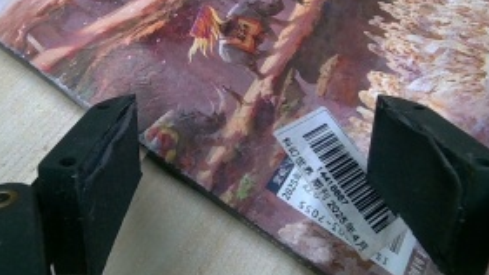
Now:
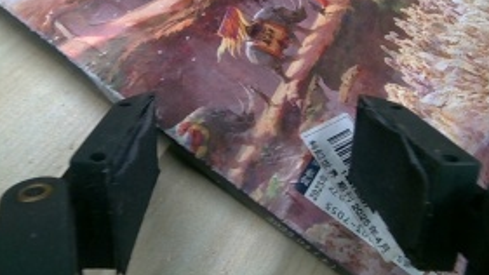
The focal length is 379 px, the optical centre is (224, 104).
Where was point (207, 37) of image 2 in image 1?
[179, 38]
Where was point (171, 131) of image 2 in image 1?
[140, 136]
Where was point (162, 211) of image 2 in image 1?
[132, 216]
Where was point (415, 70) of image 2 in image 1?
[401, 55]
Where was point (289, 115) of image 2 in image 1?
[262, 113]
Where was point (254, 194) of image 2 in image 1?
[224, 196]
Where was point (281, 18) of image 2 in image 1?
[256, 12]
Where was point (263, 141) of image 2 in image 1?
[234, 142]
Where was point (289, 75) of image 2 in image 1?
[264, 71]
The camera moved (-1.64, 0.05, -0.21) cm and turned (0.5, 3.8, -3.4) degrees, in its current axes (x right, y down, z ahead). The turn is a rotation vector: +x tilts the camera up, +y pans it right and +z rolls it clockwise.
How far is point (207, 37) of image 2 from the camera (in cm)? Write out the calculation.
Same point in image 1: (179, 38)
Lens distortion: small
Corrected for the turn = (179, 38) rotated by (-0.5, -3.8, 3.4) degrees = (157, 37)
Parallax in x = 157 - 207 = -50 px
Pixels from centre = 157 - 224 = -67 px
Depth = (focal length · move right - pixels from centre · move ahead) / parallax = (379 · (-1.64) - (-67) · (-0.21)) / (-50) = (-621.56 - 14.07) / (-50) = -635.63 / (-50) = 12.7 cm
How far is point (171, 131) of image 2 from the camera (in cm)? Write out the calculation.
Same point in image 1: (140, 136)
Lens distortion: small
Corrected for the turn = (140, 136) rotated by (-0.5, -3.8, 3.4) degrees = (111, 134)
Parallax in x = 111 - 171 = -60 px
Pixels from centre = 111 - 224 = -113 px
Depth = (focal length · move right - pixels from centre · move ahead) / parallax = (379 · (-1.64) - (-113) · (-0.21)) / (-60) = (-621.56 - 23.73) / (-60) = -645.29 / (-60) = 10.8 cm
